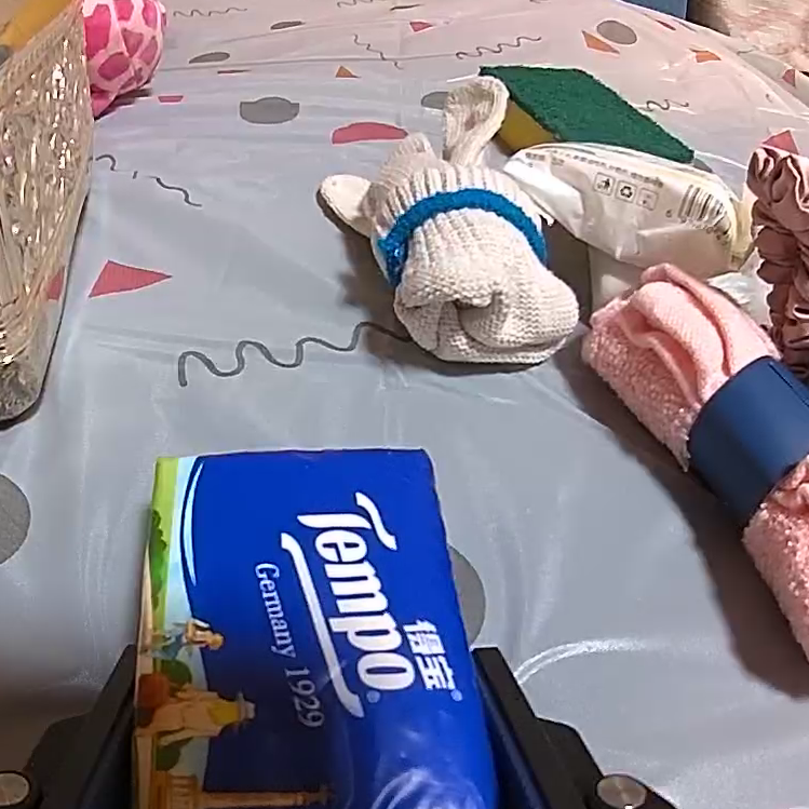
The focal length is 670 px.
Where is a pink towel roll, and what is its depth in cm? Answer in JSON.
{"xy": [797, 484], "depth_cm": 11.7}
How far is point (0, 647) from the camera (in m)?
0.122
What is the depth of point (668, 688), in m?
0.117
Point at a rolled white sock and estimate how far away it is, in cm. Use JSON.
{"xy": [464, 263], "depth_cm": 15.2}
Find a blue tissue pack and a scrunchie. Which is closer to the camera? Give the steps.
Blue tissue pack: pixel (313, 651), depth: about 9.7 cm
Scrunchie: pixel (801, 251), depth: about 12.9 cm
Comparison: 9.7 < 12.9
Closer: blue tissue pack
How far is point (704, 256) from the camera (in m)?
0.161
